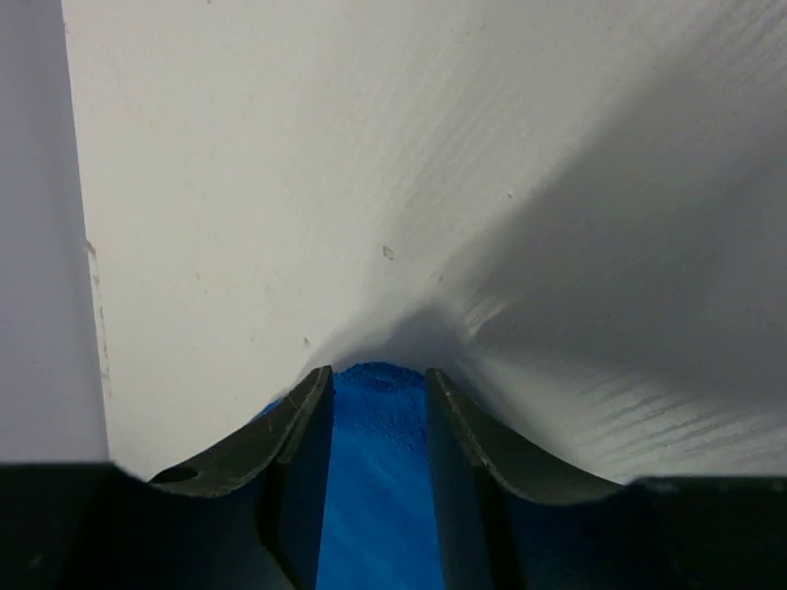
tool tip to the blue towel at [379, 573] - 6.4 in
